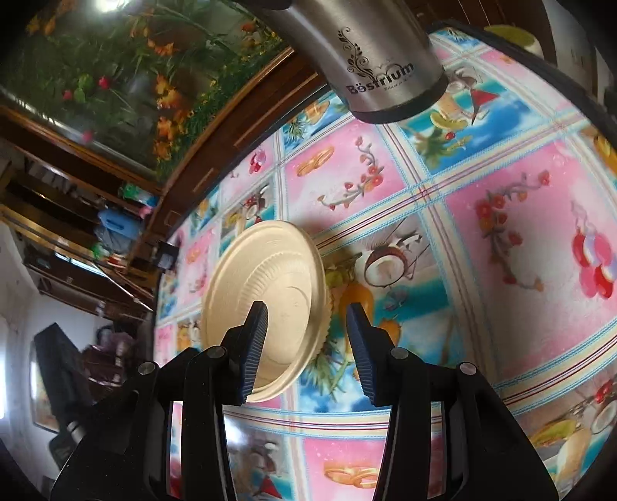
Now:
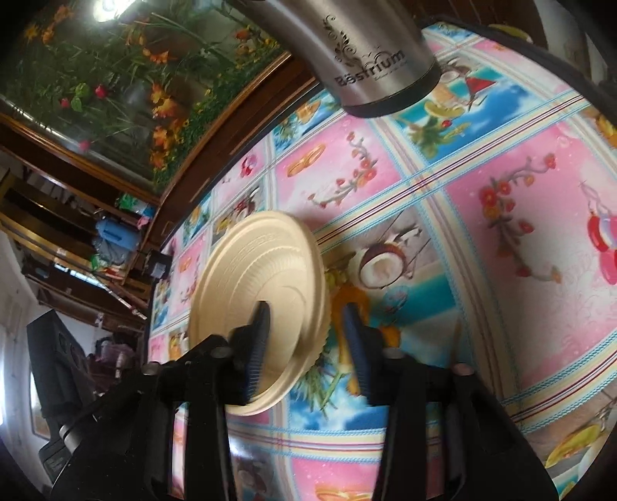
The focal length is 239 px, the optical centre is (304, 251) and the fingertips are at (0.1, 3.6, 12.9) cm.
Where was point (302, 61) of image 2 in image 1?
[313, 66]
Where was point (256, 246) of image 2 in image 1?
[262, 251]
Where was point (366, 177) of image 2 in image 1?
[373, 183]
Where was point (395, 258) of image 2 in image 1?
[397, 260]
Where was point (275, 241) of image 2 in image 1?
[281, 246]
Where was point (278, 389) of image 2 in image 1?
[286, 379]
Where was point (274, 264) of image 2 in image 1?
[279, 267]
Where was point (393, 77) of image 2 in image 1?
[402, 88]
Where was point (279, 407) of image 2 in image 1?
[290, 392]
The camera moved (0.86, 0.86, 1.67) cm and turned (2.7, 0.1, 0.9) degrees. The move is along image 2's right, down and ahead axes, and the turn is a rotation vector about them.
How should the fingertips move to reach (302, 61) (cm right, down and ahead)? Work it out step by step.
Match in image 1: (313, 66)
Lens distortion: too large to triangulate
Estimated depth: about 16.6 cm
Right of the camera: about -0.3 cm
Down from the camera: about -17.4 cm
From the fingertips = (right, down, depth) - fingertips = (-0.3, -17.4, 16.6) - (0.1, 3.6, 12.9) = (-0.4, -21.0, 3.7) cm
Would the fingertips close on that exact spot? no
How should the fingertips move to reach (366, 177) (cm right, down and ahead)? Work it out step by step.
Match in image 1: (373, 183)
Lens distortion: small
Corrected for the turn = (373, 183) rotated by (-2.7, -0.1, -0.9) degrees = (371, 194)
Shift in y = 194 - 177 = 17 px
Pixels from centre = 194 - 251 = -57 px
Depth = (focal length * move down - pixels from centre * move ahead) / shift = (239 * 0.86 - (-57) * 1.67) / 17 = (205.54 - (-95.19)) / 17 = 300.73 / 17 = 17.7 cm
Right of the camera: about 4.8 cm
Down from the camera: about -5.8 cm
From the fingertips = (right, down, depth) - fingertips = (4.8, -5.8, 17.7) - (0.1, 3.6, 12.9) = (4.7, -9.4, 4.8) cm
Would the fingertips close on that exact spot? no
